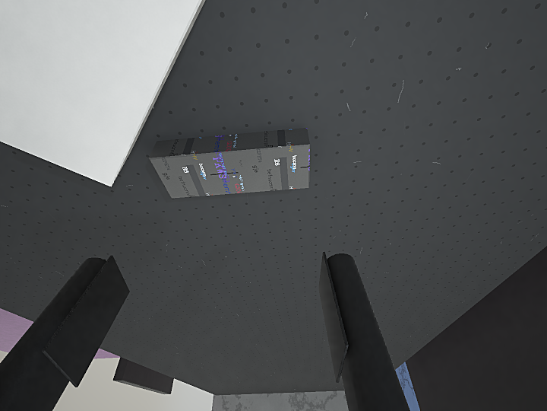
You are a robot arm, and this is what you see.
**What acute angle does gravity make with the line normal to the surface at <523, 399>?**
approximately 90°

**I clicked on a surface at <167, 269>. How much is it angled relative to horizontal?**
approximately 0°

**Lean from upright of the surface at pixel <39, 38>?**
approximately 90°

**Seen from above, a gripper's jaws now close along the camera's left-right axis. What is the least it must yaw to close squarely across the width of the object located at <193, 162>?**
approximately 86°

